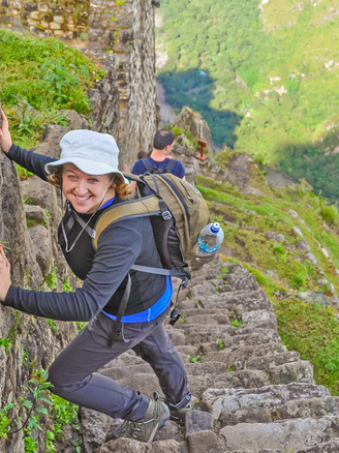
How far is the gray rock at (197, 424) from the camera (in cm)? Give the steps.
Opposite edges: (184, 423), (214, 423)
True size ≈ 26.6 cm
Size in pixels = 214 − 184 = 30 px
Focal length ≈ 480 px
Depth = focal length × true size / size in pixels = 480 × 26.6 / 30 = 425.6 cm
